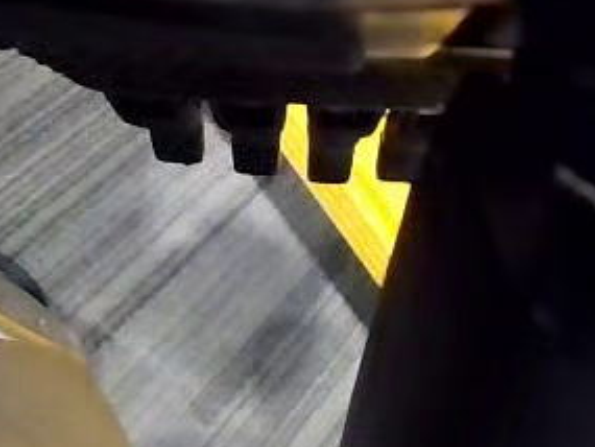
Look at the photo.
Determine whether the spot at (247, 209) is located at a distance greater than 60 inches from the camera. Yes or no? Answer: No.
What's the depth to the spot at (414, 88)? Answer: 2.8 inches.
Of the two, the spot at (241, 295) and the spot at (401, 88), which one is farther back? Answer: The spot at (241, 295).
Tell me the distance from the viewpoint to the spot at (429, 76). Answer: 2.7 inches.
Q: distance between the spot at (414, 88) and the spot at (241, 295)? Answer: 24.0 inches.
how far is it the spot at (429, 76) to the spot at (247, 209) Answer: 24.0 inches.
